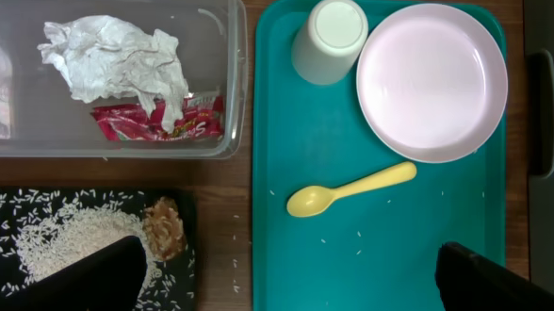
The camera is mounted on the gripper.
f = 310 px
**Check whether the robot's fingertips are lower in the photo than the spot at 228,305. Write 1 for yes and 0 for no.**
0

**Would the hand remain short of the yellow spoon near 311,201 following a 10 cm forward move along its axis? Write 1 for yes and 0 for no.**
1

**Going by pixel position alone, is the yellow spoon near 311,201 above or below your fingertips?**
above

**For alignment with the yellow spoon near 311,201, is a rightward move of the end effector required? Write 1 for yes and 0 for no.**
1

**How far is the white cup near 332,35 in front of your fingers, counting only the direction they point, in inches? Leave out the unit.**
8.8

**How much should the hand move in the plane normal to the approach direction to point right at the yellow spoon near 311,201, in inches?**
0.9 right, 5.5 down

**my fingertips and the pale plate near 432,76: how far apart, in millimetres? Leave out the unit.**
350

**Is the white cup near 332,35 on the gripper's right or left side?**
right

